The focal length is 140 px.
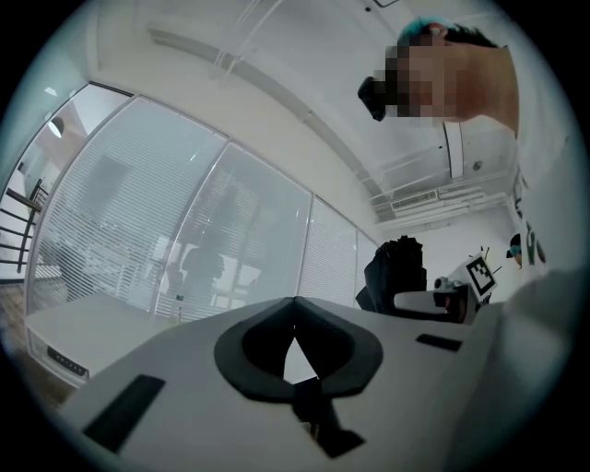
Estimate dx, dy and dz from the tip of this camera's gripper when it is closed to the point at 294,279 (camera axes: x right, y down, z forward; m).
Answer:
(-0.016, 0.376, 1.189)

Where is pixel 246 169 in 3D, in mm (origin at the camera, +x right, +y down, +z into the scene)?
(-451, -613, 1179)

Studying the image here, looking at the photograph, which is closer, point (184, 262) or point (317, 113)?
point (184, 262)

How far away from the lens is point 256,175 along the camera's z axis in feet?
4.055

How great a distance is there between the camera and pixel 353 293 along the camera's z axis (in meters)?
1.912

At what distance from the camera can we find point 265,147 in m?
1.352

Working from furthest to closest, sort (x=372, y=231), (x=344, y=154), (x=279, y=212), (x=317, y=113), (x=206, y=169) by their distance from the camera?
(x=372, y=231) → (x=344, y=154) → (x=317, y=113) → (x=279, y=212) → (x=206, y=169)

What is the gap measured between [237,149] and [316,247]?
1305 mm

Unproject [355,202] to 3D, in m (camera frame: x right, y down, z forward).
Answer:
(1.116, -0.613, 2.433)

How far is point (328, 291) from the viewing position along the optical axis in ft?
5.127

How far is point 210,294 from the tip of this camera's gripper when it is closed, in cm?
100.6

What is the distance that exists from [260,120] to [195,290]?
6.108 ft

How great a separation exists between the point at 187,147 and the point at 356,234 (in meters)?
2.463

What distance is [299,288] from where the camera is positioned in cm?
130.4

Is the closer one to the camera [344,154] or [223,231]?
[223,231]

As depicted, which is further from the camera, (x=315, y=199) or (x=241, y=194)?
(x=315, y=199)

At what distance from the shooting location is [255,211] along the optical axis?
117.5 centimetres

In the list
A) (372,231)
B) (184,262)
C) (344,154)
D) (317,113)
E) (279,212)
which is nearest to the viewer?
(184,262)

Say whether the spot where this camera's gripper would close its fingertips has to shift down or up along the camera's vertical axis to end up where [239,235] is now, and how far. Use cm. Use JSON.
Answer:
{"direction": "up", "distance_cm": 5.1}

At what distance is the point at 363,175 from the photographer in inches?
103.51

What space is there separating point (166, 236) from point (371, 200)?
365.0 centimetres

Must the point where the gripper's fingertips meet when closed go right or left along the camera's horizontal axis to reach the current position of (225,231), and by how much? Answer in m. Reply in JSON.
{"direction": "left", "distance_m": 0.535}

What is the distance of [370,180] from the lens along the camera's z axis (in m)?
2.662

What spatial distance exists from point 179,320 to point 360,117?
299.0 centimetres

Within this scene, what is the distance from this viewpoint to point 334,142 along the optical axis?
212.2cm

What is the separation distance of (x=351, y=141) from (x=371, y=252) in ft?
6.763

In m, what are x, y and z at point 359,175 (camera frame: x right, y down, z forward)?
(1.349, -1.266, 2.667)
